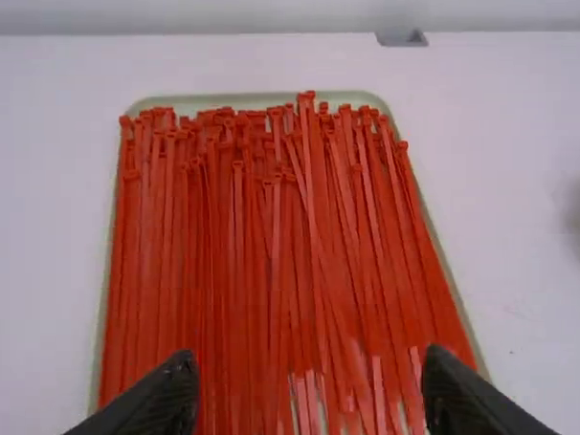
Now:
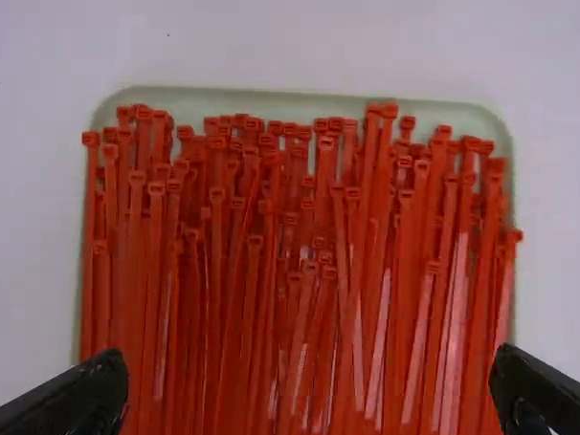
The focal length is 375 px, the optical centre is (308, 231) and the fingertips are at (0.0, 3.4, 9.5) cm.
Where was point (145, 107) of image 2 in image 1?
[159, 107]
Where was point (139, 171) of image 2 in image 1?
[157, 133]
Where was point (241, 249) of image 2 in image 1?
[229, 168]
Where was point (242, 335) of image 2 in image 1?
[235, 219]
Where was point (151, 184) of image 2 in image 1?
[167, 134]
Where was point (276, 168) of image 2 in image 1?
[246, 127]
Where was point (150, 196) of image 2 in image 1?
[166, 143]
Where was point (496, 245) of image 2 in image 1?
[394, 153]
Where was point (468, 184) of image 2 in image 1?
[368, 128]
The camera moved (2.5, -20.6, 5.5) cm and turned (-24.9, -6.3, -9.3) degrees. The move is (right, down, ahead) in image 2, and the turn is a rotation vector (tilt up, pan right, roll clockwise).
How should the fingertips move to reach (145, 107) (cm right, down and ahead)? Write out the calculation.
In image 1: (159, 107)
Lens distortion: small
Without the rotation = (159, 107) rotated by (24.9, 6.3, 9.3) degrees = (210, -138)
Shift in y = -138 - 107 = -245 px
Pixels from centre = -138 - 231 = -369 px
Depth = (focal length · move down - pixels from centre · move ahead) / shift = (375 · (-20.6) - (-369) · 5.5) / (-245) = (-7725 - (-2029.5)) / (-245) = -5695.5 / (-245) = 23.2 cm
Right of the camera = (x - centre x) · depth / focal length = (145 - 308) · 23.2 / 375 = -10.1 cm
Down from the camera = (y - centre y) · depth / focal length = (107 - 231) · 23.2 / 375 = -7.7 cm
From the fingertips = (right, down, depth) - fingertips = (-10.1, -7.7, 23.2) - (0.0, 3.4, 9.5) = (-10.1, -11.1, 13.7) cm
If I closed now, would that point be between the fingertips? no
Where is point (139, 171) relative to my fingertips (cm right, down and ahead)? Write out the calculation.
In image 1: (157, 133)
Lens distortion: small
Without the rotation = (157, 133) rotated by (24.9, 6.3, 9.3) degrees = (207, -97)
Shift in y = -97 - 171 = -268 px
Pixels from centre = -97 - 231 = -328 px
Depth = (focal length · move down - pixels from centre · move ahead) / shift = (375 · (-20.6) - (-328) · 5.5) / (-268) = (-7725 - (-1804)) / (-268) = -5921 / (-268) = 22.1 cm
Right of the camera = (x - centre x) · depth / focal length = (139 - 308) · 22.1 / 375 = -10.0 cm
Down from the camera = (y - centre y) · depth / focal length = (171 - 231) · 22.1 / 375 = -3.5 cm
From the fingertips = (right, down, depth) - fingertips = (-10.0, -3.5, 22.1) - (0.0, 3.4, 9.5) = (-10.0, -6.9, 12.6) cm
If I closed now, would that point be between the fingertips? no
